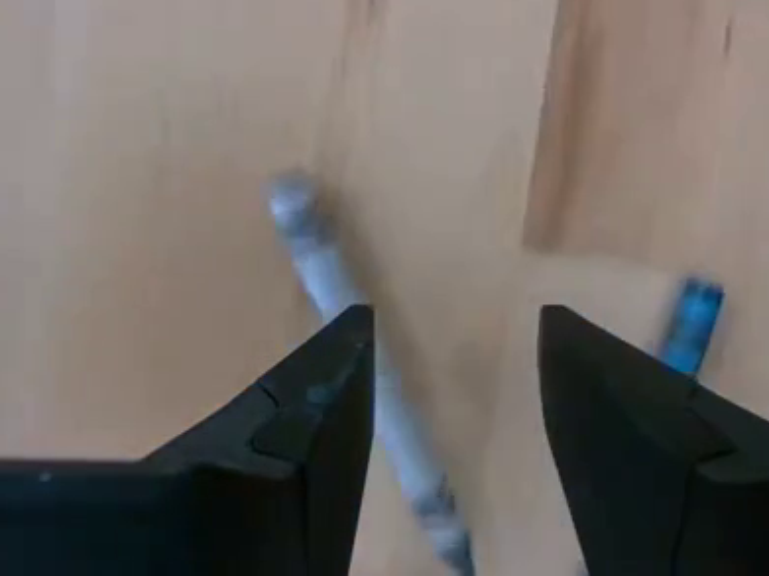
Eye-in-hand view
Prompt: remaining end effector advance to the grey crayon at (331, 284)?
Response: 1.5 cm

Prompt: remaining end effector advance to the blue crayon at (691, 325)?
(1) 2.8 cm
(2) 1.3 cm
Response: 1

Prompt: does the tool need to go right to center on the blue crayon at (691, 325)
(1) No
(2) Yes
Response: 2

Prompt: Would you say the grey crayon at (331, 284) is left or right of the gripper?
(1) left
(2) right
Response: 1

